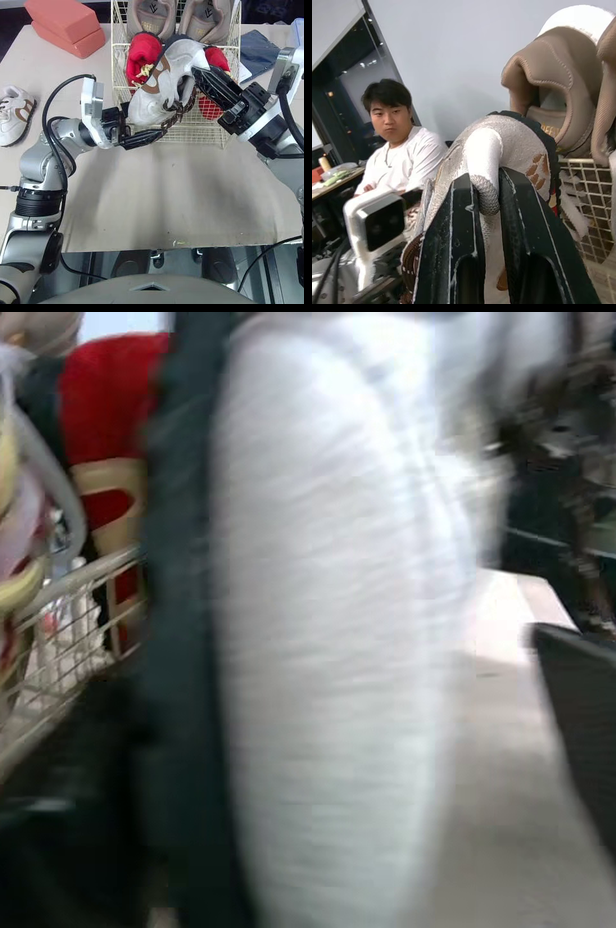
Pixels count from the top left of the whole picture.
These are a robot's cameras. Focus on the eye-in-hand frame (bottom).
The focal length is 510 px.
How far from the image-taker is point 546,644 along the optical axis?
93mm

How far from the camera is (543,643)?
0.309 ft

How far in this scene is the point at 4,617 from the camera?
0.260 feet

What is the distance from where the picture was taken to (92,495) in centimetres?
17.7

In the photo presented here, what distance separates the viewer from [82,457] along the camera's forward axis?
0.564ft

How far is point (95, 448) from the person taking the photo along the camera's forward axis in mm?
171

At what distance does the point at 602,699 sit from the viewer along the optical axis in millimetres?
72

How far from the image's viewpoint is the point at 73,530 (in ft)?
0.567
